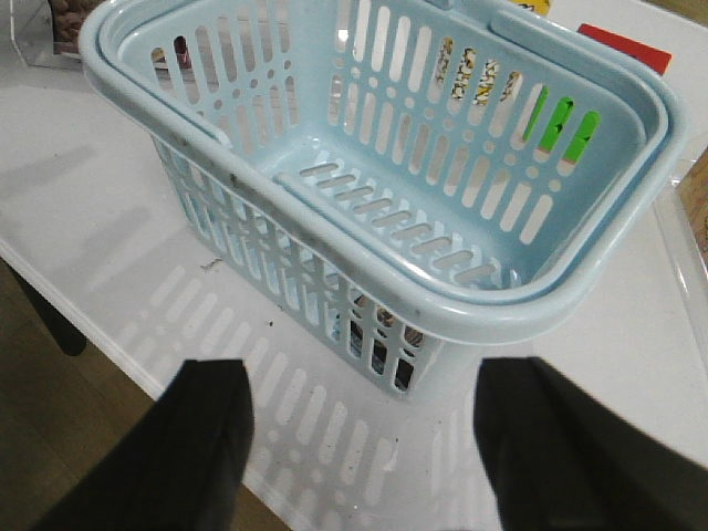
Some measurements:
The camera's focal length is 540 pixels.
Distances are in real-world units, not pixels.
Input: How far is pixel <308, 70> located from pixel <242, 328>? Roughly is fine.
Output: ~23 centimeters
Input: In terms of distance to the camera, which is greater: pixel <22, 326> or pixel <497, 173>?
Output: Pixel <22, 326>
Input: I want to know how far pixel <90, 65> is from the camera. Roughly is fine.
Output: ~30 centimeters
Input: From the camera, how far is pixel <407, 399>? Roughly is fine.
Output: ~38 centimeters
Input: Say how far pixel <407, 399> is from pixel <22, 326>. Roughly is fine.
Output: ~123 centimeters
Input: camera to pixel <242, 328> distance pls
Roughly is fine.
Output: ~42 centimeters
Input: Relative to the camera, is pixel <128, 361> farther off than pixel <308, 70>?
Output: Nope
